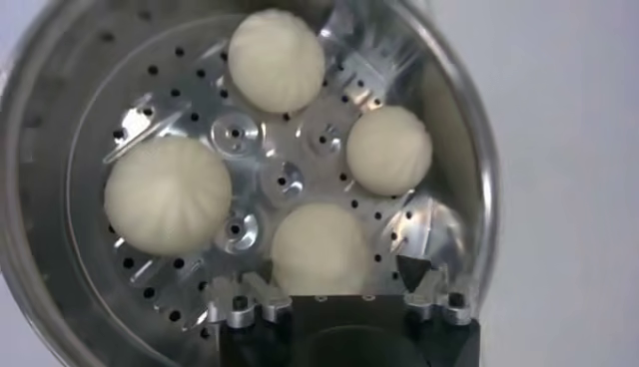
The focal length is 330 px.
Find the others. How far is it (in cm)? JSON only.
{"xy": [168, 194], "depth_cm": 18.3}
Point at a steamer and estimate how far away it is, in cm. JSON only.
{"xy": [40, 120], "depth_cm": 16.9}
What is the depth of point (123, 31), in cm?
21.7
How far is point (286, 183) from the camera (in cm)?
25.7
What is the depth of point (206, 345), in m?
0.217
